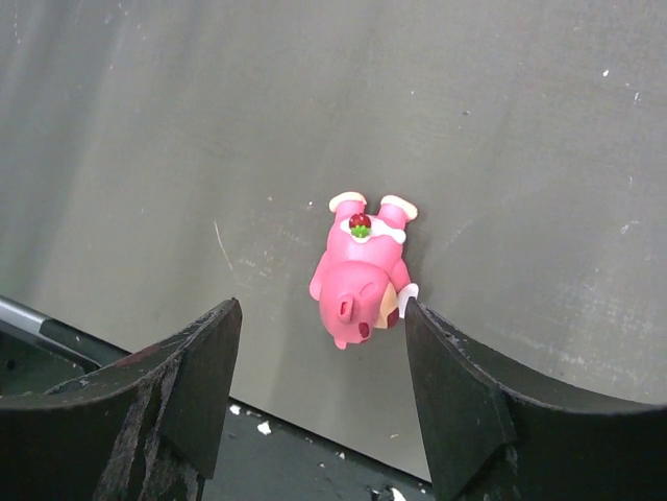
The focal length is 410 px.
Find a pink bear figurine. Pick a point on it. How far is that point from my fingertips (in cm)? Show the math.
Where the fingertips would meet: pixel (323, 309), depth: about 14.9 cm
Pink bear figurine: pixel (362, 270), depth: about 16.0 cm
Ahead = object depth - fingertip depth = 16.0 - 14.9 = 1.1 cm
Right of the fingertips: about 1.5 cm
Down from the fingertips: about -1.4 cm
Total distance = sqrt(ahead^2 + right^2 + down^2) = sqrt(1.1^2 + 1.5^2 + (-1.4)^2) = 2.3 cm
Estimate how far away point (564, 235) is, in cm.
17.2
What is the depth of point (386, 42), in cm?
20.0
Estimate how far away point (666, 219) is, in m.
0.163
